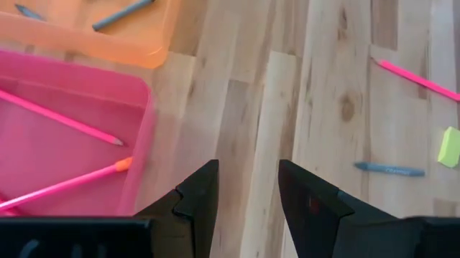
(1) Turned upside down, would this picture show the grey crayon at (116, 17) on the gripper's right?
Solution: yes
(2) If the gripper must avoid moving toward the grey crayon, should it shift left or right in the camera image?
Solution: right
